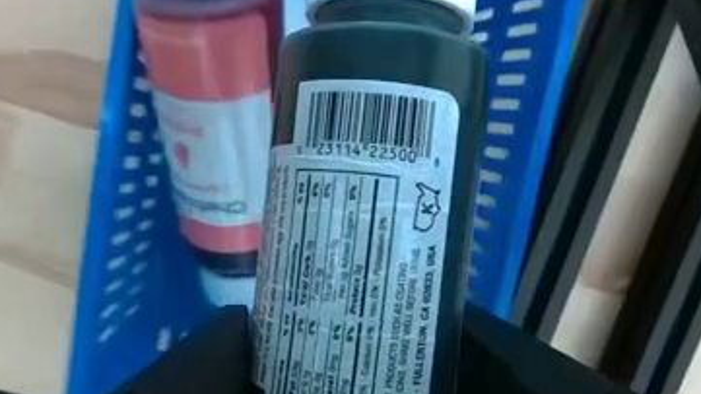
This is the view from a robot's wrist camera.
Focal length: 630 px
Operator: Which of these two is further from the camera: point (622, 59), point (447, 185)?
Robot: Point (622, 59) is the farther one.
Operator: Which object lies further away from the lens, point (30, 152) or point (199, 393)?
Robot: It's point (30, 152).
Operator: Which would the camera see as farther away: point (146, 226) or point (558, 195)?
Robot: I think point (558, 195).
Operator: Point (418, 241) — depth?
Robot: Its depth is about 85 millimeters.
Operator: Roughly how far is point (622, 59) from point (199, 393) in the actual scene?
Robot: Best guess: 191 millimeters.
